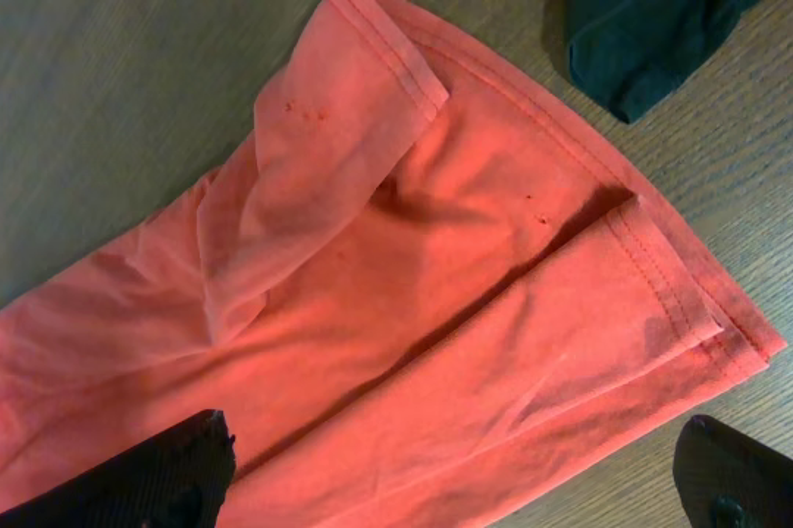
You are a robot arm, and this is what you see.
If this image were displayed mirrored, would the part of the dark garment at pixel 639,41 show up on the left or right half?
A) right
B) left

B

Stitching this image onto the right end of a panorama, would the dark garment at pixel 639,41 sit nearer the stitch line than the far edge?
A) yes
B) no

B

